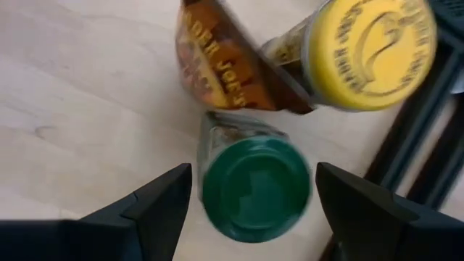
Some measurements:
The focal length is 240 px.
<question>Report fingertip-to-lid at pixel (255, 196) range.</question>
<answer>0.8 inches</answer>
